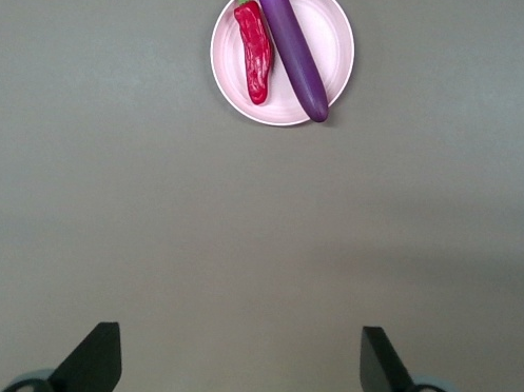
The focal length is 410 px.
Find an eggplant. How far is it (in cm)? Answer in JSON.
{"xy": [295, 54], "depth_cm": 53.6}
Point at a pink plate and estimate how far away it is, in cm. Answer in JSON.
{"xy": [323, 21], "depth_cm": 56.7}
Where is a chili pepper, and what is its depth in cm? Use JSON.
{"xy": [248, 16], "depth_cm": 54.4}
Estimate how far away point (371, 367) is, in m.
0.14
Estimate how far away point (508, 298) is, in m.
0.62
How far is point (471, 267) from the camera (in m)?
0.62
